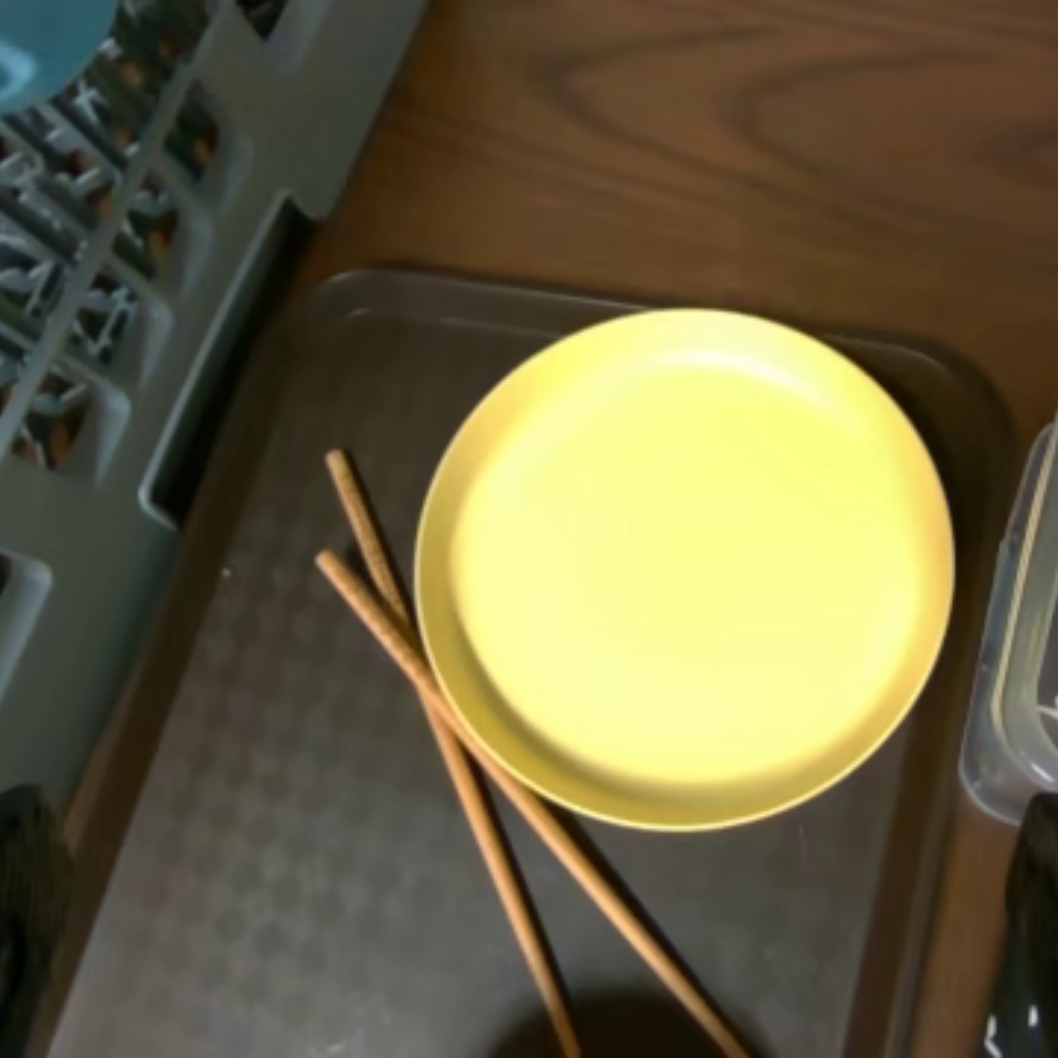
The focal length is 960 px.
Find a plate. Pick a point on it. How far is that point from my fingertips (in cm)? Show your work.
Where the fingertips would meet: pixel (524, 875), depth ≈ 9.5 cm
Plate: pixel (689, 527), depth ≈ 35.1 cm
Forward = object depth − fingertip depth = 35.1 − 9.5 = 25.6 cm
Right of the fingertips ≈ 6.0 cm
Down from the fingertips ≈ -3.4 cm
Total distance = √(forward² + right² + down²) = √(25.6² + 6.0² + (-3.4)²) = 26.5 cm
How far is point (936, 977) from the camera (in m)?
0.291
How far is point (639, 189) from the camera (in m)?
0.401
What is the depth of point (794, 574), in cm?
33.6
